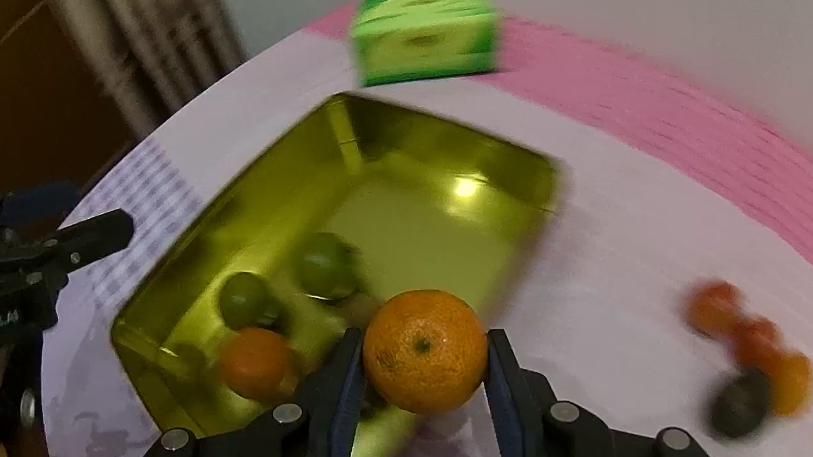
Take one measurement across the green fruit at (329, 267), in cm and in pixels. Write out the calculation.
True size: about 3.7 cm
Edges: (299, 285), (356, 252)
Size in pixels = sqrt((356 - 299)^2 + (285 - 252)^2) = 66 px
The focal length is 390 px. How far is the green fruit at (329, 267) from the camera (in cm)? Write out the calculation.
Depth = focal length * true size / size in pixels = 390 * 3.7 / 66 = 21.9 cm
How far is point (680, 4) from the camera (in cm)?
25.7
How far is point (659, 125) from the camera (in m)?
0.275
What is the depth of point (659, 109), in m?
0.286
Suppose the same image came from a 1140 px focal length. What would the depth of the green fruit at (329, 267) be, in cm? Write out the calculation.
Depth = focal length * true size / size in pixels = 1140 * 3.7 / 66 = 63.9 cm
